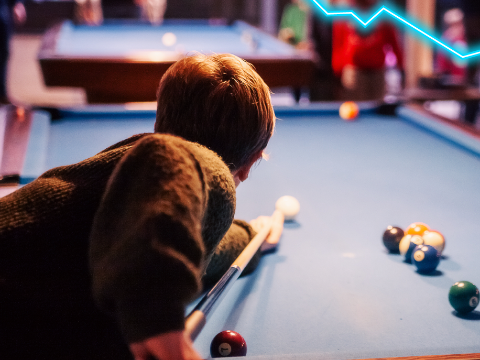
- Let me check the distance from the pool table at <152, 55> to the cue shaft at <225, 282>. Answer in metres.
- 1.987 m
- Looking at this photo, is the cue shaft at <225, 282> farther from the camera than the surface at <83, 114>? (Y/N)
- N
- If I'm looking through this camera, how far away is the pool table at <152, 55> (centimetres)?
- 364.4 cm
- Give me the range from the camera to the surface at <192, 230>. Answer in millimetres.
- 1513 mm
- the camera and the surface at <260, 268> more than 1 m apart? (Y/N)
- Y
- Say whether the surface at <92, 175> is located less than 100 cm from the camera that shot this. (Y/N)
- N
